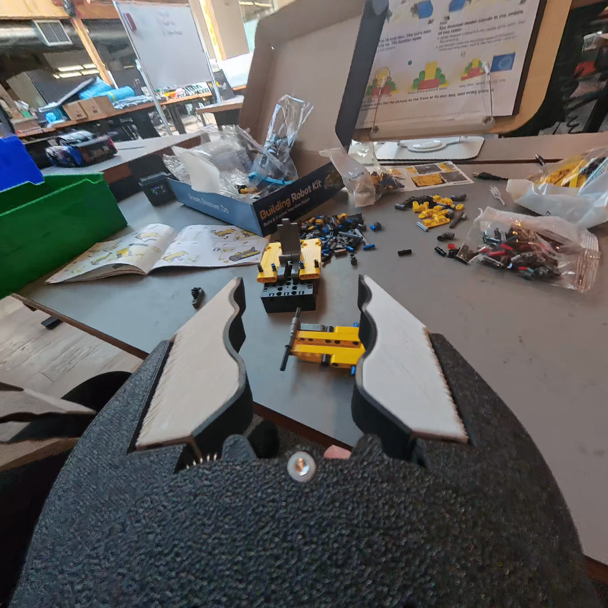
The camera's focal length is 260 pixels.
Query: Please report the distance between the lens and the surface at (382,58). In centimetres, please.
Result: about 49 cm
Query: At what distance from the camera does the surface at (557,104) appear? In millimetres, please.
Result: about 1317 mm
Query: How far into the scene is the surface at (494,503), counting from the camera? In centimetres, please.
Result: about 5 cm
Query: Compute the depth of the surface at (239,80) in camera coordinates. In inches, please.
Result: about 155 in
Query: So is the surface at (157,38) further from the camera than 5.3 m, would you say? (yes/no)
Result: no
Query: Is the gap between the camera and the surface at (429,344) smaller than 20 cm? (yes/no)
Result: yes
